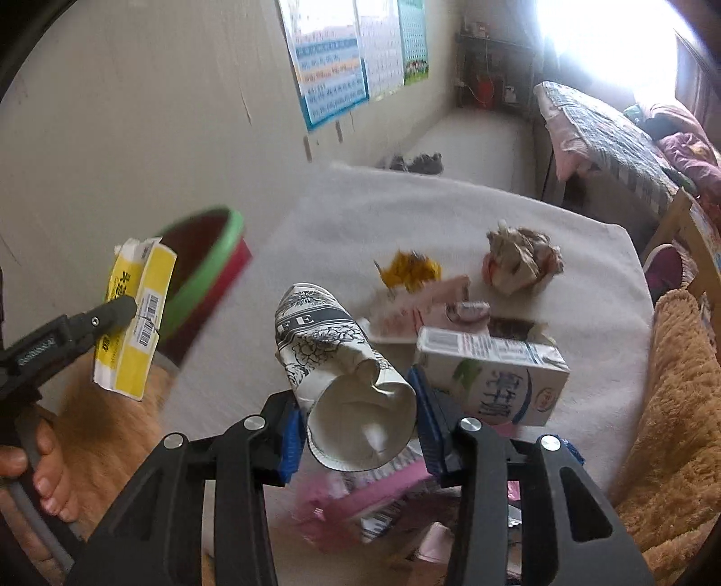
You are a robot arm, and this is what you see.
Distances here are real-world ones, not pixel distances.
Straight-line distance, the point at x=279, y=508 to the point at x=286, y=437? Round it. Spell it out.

Sixteen centimetres.

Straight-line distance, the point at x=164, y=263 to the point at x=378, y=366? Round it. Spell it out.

Eighteen centimetres.

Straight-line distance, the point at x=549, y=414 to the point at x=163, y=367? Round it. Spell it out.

Thirty-eight centimetres.

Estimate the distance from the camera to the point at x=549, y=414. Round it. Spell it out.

Fifteen centimetres.

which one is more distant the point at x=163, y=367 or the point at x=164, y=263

The point at x=163, y=367.

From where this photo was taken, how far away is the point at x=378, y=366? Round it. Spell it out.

Ten centimetres.

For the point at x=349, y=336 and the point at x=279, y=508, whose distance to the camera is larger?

The point at x=279, y=508.

